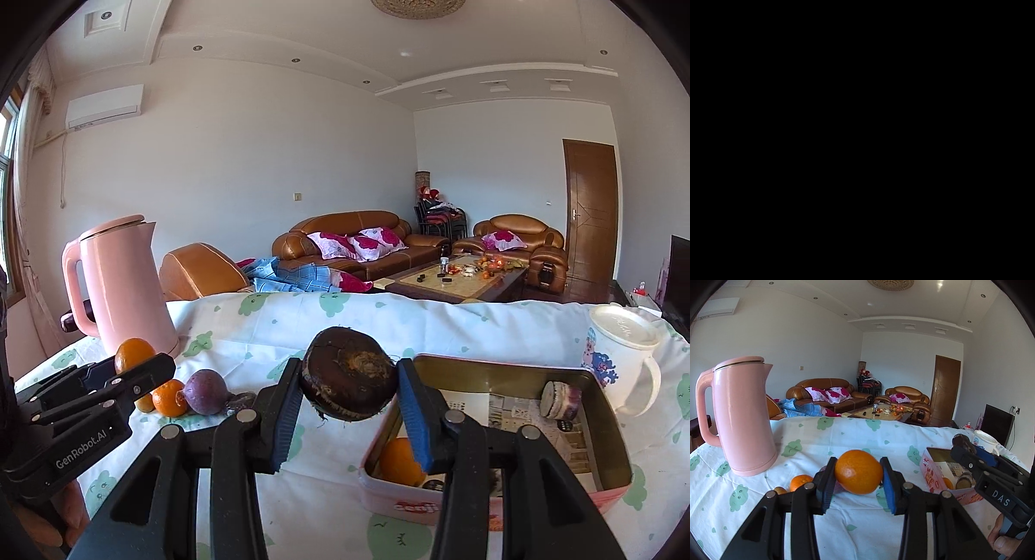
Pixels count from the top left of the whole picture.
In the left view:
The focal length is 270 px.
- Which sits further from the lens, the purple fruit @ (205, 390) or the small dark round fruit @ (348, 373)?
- The purple fruit, I'd say.
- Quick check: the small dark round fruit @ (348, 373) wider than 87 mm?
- no
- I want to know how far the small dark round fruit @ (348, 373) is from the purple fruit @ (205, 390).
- Best guess: 19.7 cm.
